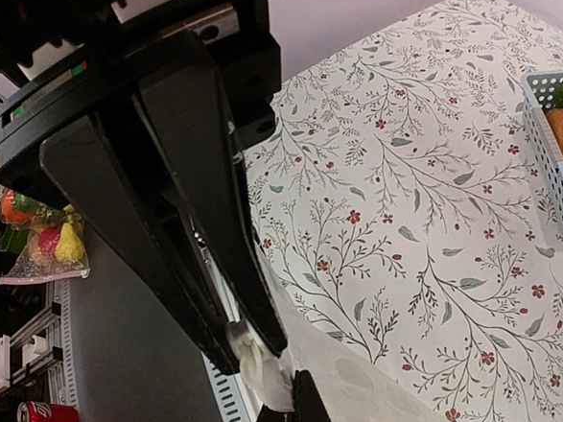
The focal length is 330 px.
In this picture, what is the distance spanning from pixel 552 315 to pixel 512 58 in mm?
431

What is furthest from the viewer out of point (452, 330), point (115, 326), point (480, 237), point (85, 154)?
point (115, 326)

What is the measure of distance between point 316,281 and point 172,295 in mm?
348

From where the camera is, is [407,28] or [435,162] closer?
[435,162]

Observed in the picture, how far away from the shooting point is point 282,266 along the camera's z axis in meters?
0.44

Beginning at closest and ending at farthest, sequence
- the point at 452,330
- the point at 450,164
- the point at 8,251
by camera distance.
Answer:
the point at 452,330 < the point at 450,164 < the point at 8,251

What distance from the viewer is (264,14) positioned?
0.09 meters

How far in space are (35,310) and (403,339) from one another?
2.98 meters

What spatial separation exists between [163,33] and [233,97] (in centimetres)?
3.4

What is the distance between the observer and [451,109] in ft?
1.44

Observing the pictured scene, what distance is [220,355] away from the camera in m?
0.08

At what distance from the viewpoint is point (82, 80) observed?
0.240 feet

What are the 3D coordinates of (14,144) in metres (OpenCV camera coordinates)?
(-0.074, -0.019, 0.068)

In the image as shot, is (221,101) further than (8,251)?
No

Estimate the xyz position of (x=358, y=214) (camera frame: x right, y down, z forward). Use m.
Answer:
(0.102, 0.004, 0.429)

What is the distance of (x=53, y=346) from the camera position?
538 millimetres

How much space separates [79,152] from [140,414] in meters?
0.51

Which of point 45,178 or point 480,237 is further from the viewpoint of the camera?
point 480,237

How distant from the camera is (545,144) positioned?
0.28m

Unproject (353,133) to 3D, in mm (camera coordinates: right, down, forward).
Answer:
(113, -121, 496)

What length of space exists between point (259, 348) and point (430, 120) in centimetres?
46.4

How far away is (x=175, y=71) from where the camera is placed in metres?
0.07

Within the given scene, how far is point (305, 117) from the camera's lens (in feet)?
1.83
